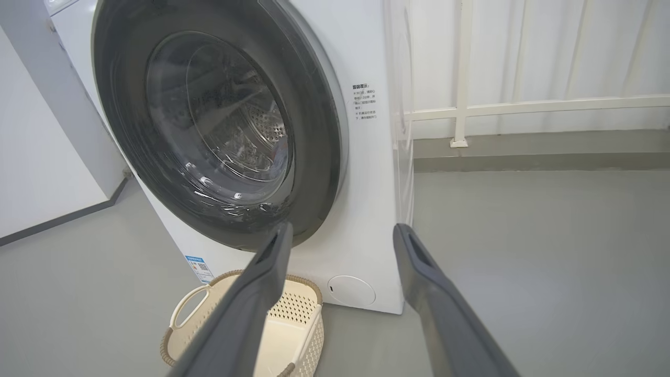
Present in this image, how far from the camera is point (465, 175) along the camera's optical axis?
1079mm

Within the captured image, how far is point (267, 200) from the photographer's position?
0.467 meters

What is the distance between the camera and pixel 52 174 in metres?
1.324

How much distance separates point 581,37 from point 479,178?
1.977 feet

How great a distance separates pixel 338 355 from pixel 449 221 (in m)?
0.533

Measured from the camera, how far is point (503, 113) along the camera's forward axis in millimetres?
1041

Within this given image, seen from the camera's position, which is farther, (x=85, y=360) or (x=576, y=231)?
(x=576, y=231)

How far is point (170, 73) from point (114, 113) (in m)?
0.130

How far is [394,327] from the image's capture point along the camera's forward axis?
0.541m

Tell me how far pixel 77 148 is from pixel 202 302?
144.8 cm

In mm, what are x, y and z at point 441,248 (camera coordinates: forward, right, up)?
(721, 299, -169)

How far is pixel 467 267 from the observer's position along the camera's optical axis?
650mm

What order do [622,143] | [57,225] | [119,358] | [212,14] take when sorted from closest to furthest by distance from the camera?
[212,14] < [119,358] < [622,143] < [57,225]

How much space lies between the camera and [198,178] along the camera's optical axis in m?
0.529

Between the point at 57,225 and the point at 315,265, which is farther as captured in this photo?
the point at 57,225

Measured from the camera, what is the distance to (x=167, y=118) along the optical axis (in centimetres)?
48.3

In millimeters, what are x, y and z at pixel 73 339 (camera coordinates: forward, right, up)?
(649, -714, -408)

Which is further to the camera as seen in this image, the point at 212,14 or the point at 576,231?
the point at 576,231

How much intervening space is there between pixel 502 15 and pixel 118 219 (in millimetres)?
1955

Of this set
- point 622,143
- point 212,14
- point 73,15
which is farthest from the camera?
point 622,143

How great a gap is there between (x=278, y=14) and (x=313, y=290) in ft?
1.496

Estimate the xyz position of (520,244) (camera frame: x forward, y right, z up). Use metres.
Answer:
(0.687, 0.502, -0.151)

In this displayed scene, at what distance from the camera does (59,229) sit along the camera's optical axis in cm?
135.5
